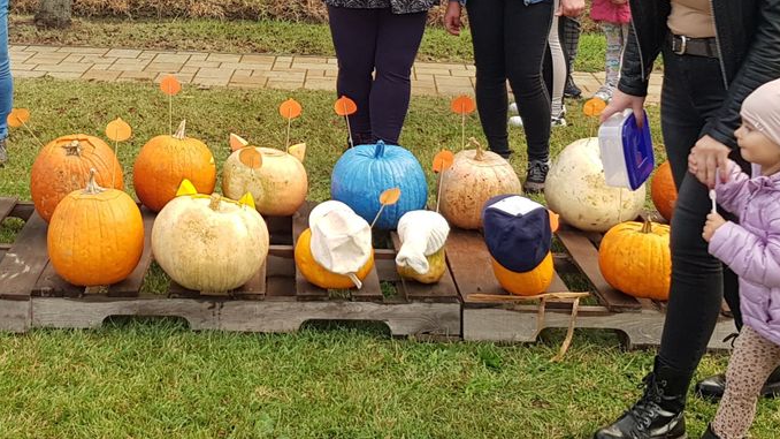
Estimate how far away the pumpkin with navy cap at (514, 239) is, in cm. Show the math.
Edges: (519, 195), (519, 296)
True span: about 33.4 cm
Span in pixels = 296 - 195 = 101 px
Focal length: about 1260 px
Depth = focal length * true span / span in pixels = 1260 * 33.4 / 101 = 416.7 cm
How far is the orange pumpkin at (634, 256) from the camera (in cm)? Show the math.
Edges: (635, 220), (635, 299)
True span: about 27.2 cm
Span in pixels = 299 - 220 = 79 px
Depth = focal length * true span / span in pixels = 1260 * 27.2 / 79 = 433.8 cm
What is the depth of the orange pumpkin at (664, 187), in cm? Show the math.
Edges: (656, 166), (669, 220)
True span: about 23.6 cm
Span in pixels = sqrt((669 - 656)^2 + (220 - 166)^2) = 56 px
Depth = focal length * true span / span in pixels = 1260 * 23.6 / 56 = 531.0 cm
